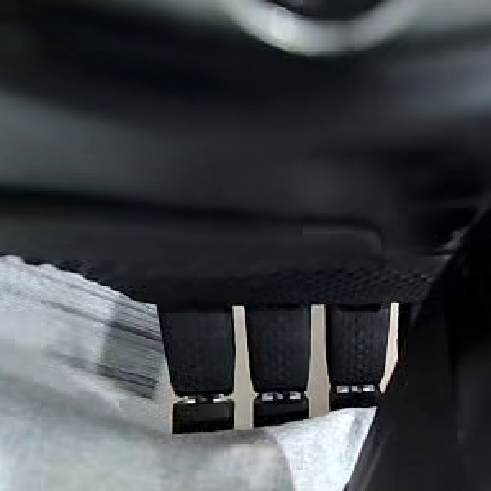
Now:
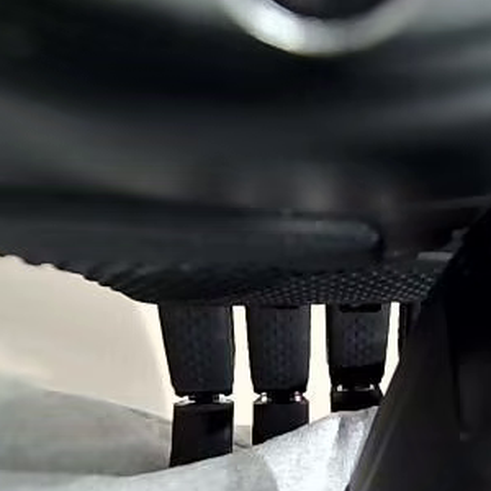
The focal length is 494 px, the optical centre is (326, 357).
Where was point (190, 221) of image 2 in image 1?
on the gripper
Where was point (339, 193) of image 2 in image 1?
on the gripper
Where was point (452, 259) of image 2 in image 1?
on the gripper
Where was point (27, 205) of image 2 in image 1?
on the gripper
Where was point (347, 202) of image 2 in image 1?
on the gripper
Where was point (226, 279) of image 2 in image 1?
on the gripper
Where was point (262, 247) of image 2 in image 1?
on the gripper
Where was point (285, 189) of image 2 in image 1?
on the gripper
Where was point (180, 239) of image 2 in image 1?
on the gripper
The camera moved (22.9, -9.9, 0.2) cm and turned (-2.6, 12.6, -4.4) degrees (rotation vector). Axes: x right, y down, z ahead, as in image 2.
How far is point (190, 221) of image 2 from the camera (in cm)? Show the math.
Match in image 1: it moves with the camera, so can't triangulate
Estimated depth ≈ 6.5 cm
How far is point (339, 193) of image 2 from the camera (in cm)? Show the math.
Match in image 1: it moves with the camera, so can't triangulate
Estimated depth ≈ 6.2 cm
